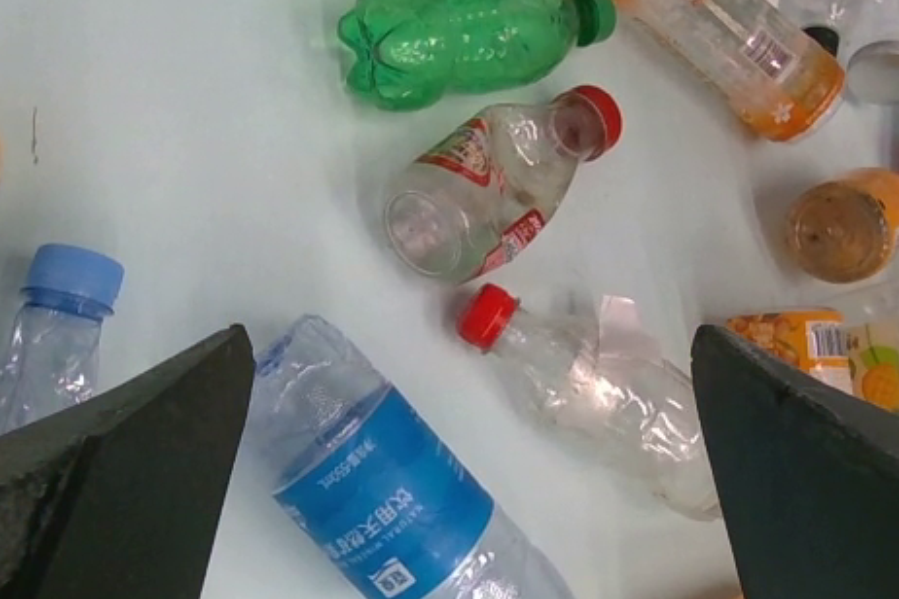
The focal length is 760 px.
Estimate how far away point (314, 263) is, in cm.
35.5
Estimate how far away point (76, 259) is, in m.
0.282
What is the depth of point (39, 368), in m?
0.271
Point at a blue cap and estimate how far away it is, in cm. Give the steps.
Position in the image: (67, 269)
Opposite edges: (70, 294), (82, 249)
Size in pixels = sqrt((82 - 70)**2 + (294 - 249)**2) = 47 px
Physical size ~ 1.7 cm
Depth = focal length * physical size / size in pixels = 760 * 1.7 / 47 = 27.5 cm
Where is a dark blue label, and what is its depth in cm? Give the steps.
Position in the image: (390, 502)
Opposite edges: (338, 447), (451, 570)
Size in pixels = sqrt((451 - 338)**2 + (570 - 447)**2) = 167 px
Physical size ~ 6.3 cm
Depth = focal length * physical size / size in pixels = 760 * 6.3 / 167 = 28.7 cm
